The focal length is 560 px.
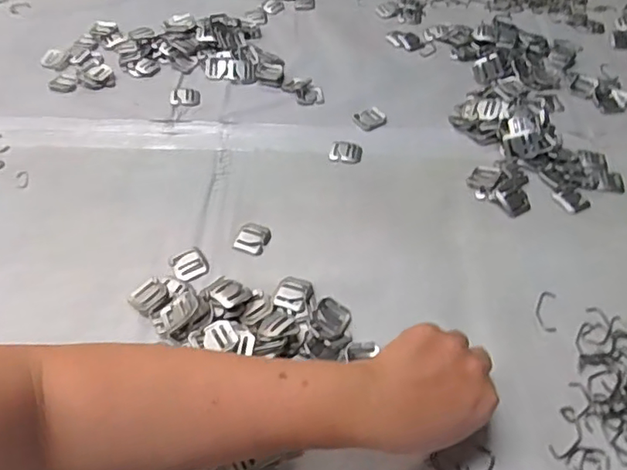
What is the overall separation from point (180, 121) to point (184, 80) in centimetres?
9.5

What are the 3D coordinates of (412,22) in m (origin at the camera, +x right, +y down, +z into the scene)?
(0.147, -0.317, 0.833)

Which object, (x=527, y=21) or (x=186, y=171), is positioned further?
(x=527, y=21)

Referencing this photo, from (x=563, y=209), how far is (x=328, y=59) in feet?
1.22

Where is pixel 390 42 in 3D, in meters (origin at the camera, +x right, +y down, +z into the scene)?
(0.109, -0.275, 0.800)

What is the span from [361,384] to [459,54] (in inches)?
22.55

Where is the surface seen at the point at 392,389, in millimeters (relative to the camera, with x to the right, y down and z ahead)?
(49, 96, 347)

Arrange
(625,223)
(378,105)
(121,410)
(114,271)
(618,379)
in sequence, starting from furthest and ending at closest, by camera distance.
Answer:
(378,105)
(625,223)
(114,271)
(618,379)
(121,410)

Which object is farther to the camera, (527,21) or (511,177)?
(527,21)

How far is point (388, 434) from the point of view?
342 millimetres

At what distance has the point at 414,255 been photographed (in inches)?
20.95

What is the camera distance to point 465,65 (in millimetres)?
754

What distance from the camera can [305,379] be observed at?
1.121ft

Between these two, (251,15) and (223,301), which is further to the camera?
(251,15)

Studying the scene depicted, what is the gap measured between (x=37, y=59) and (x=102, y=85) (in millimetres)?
109

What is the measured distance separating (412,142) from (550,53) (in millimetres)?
286

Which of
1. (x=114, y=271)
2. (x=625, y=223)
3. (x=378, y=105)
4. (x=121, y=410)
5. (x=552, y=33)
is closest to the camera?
(x=121, y=410)

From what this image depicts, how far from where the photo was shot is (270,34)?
80.8 centimetres

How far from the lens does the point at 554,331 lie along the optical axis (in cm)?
48.3

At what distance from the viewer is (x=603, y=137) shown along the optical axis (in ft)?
2.18

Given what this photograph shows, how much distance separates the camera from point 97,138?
25.42 inches

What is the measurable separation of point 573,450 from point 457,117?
403 mm

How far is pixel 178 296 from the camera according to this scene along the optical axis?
48.6 centimetres
